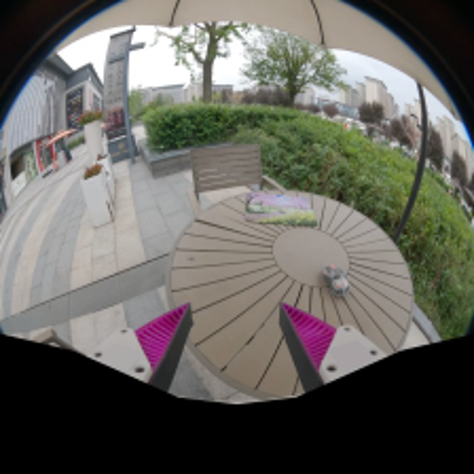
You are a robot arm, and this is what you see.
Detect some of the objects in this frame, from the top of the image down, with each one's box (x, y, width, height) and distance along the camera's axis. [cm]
1. green tree: [129, 87, 15, 31], 353.0 cm
2. brown wooden chair: [188, 144, 98, 70], 118.9 cm
3. white planter: [93, 154, 21, 47], 226.9 cm
4. white planter: [80, 169, 34, 57], 181.9 cm
5. colorful picture book: [245, 193, 72, 33], 73.5 cm
6. gray toy car: [324, 265, 25, 31], 43.5 cm

